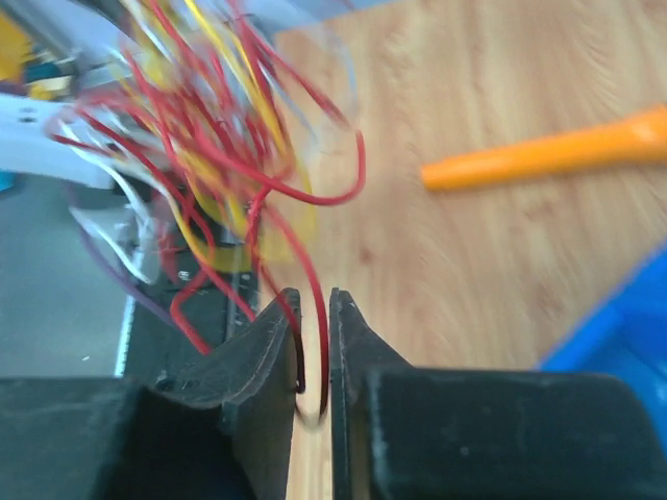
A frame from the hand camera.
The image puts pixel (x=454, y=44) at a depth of 0.513 m.
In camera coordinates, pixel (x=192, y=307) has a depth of 0.485 m.
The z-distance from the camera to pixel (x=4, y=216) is 0.635 m.
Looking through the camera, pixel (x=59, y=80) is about 0.694 m away.
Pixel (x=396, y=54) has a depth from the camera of 0.533 m.
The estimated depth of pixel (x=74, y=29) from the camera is 0.658 m.
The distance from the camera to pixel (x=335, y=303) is 0.128 m.
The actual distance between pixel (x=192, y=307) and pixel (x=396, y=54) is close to 0.378 m.
